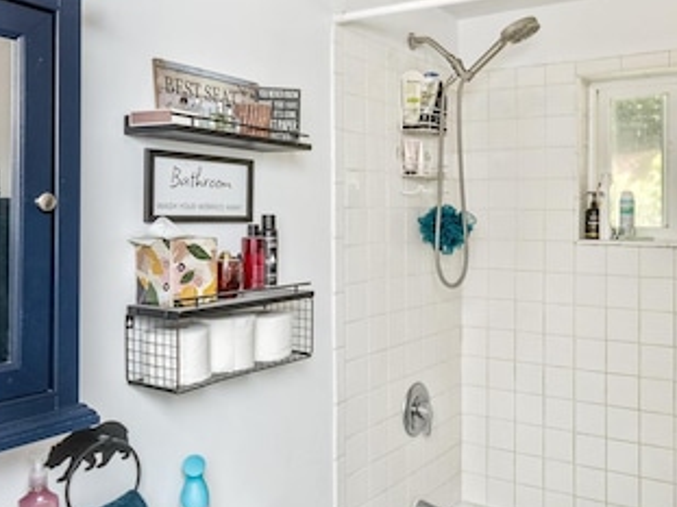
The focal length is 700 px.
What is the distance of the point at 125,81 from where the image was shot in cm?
150

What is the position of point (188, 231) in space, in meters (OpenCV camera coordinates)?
(-0.34, -0.05, 1.63)

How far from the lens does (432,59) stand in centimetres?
257

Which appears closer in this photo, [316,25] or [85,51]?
[85,51]

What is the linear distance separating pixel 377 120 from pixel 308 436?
1.02m

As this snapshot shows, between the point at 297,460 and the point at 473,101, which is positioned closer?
the point at 297,460

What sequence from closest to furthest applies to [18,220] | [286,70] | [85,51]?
1. [18,220]
2. [85,51]
3. [286,70]

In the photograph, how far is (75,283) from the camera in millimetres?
1213

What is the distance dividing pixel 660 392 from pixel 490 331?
0.66 metres

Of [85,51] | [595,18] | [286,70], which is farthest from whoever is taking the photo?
[595,18]

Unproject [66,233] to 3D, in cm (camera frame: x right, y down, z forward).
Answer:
(-45, -3, 120)

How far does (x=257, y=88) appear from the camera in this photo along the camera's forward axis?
1.78 metres

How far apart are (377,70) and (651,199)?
3.64ft

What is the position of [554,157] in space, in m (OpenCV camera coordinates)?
(0.80, -0.35, 2.54)

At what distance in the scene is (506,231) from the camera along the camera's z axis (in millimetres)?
2658

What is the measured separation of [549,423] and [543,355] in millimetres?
257

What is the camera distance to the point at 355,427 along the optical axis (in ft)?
7.13

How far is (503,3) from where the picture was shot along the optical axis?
2.52m

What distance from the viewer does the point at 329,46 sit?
209cm

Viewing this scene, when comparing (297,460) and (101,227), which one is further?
(297,460)

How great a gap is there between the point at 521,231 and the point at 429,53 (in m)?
0.74

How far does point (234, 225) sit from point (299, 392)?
0.53m

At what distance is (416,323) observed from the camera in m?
2.49
